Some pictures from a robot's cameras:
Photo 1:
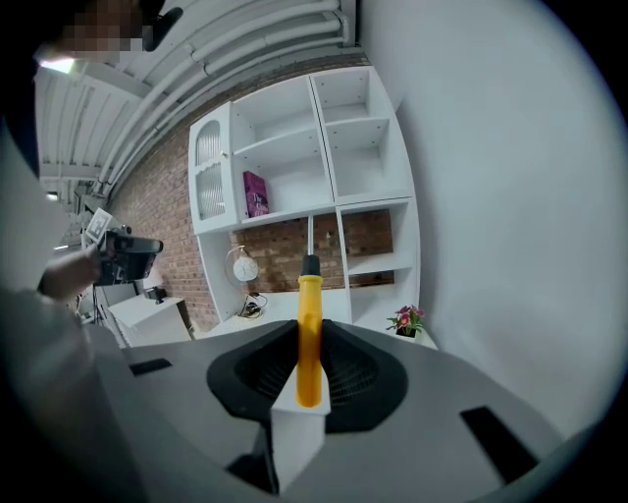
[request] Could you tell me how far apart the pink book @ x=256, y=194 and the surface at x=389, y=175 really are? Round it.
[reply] about 66 centimetres
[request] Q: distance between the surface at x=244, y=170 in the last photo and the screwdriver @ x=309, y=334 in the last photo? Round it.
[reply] about 78 centimetres
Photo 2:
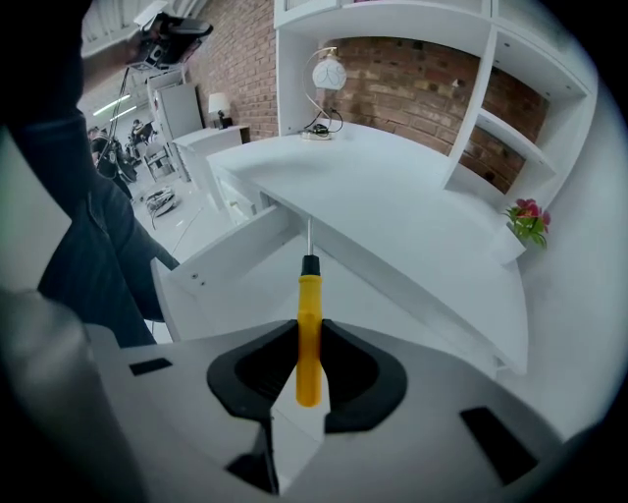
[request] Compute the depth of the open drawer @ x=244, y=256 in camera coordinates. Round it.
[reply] about 32 centimetres
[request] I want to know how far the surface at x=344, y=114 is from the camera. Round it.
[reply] about 62 centimetres
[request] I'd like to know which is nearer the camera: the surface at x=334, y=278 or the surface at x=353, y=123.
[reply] the surface at x=334, y=278
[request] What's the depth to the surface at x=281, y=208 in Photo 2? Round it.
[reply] about 34 centimetres
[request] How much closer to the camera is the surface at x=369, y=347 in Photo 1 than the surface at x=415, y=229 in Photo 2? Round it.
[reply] 15 centimetres
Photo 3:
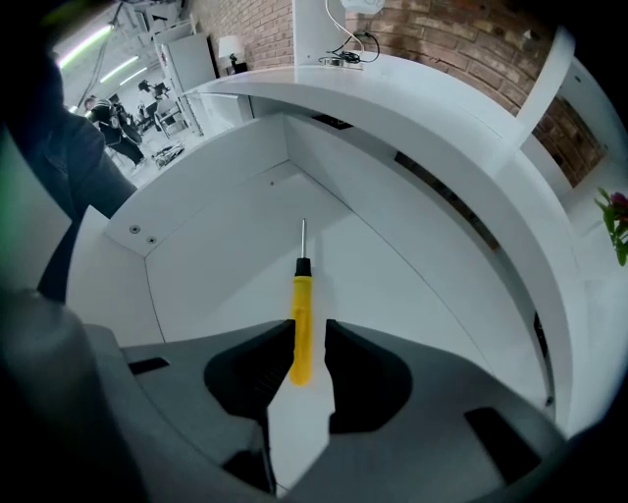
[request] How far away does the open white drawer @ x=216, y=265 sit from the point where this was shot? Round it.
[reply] about 16 centimetres
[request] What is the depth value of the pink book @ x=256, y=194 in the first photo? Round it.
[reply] about 70 centimetres
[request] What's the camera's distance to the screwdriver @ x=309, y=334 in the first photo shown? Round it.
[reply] about 10 centimetres
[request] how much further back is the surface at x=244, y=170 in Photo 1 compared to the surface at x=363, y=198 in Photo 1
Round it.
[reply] about 13 centimetres
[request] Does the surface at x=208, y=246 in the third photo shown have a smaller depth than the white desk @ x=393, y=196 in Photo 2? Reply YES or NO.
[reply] YES
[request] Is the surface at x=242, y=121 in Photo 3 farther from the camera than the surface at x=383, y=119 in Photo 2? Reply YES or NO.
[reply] NO
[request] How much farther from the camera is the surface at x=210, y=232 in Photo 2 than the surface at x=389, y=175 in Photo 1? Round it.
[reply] 63 centimetres
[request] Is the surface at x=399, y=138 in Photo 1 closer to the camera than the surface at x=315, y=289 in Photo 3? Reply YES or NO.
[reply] NO
